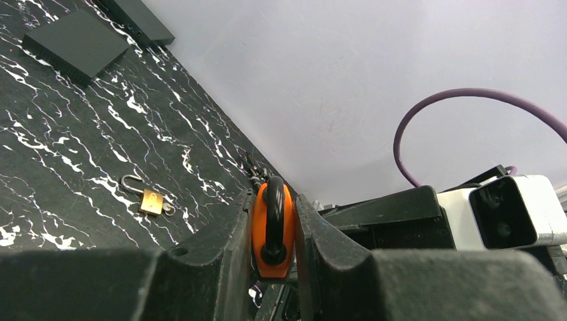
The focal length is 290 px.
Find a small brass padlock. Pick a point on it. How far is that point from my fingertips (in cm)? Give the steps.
Where the fingertips would meet: at (273, 197), depth ≈ 14.9 cm
Small brass padlock: at (152, 204), depth ≈ 43.8 cm
Ahead = object depth - fingertip depth = 43.8 - 14.9 = 28.9 cm
Right of the fingertips ≈ -18.8 cm
Down from the fingertips ≈ 4.5 cm
Total distance = √(ahead² + right² + down²) = √(28.9² + (-18.8)² + 4.5²) = 34.8 cm
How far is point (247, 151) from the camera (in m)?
0.734
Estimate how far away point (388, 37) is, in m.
0.609
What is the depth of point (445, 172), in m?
0.696
